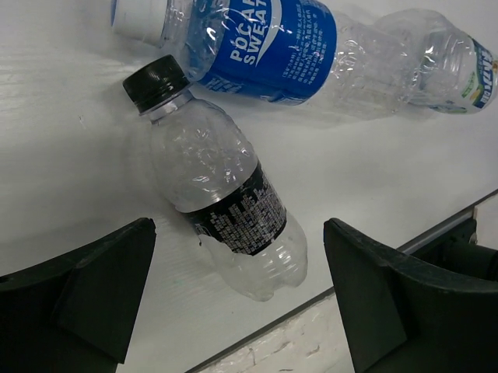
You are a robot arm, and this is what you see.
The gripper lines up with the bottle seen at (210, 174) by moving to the left.
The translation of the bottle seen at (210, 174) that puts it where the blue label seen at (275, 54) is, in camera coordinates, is 33 millimeters right, 61 millimeters up and 1 millimeter forward.
